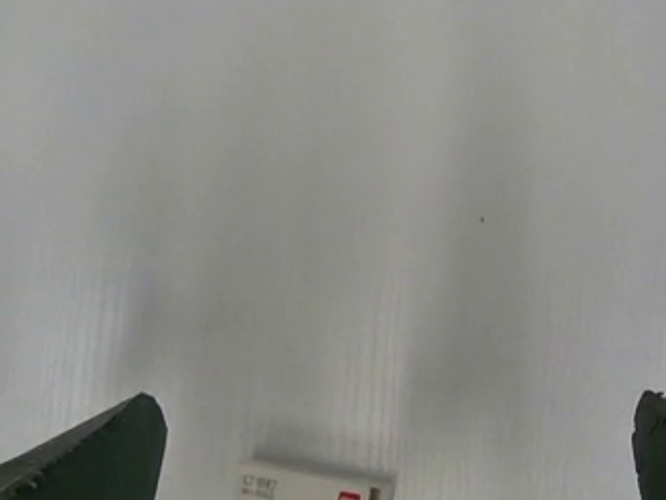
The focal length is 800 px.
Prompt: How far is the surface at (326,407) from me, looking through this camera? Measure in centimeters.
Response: roughly 31.5 cm

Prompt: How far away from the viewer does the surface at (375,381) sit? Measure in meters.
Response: roughly 0.312 m

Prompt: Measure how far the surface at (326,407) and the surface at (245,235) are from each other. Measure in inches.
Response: roughly 3.1 in

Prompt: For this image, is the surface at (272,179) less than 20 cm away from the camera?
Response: no

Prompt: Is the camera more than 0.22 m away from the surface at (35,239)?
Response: yes

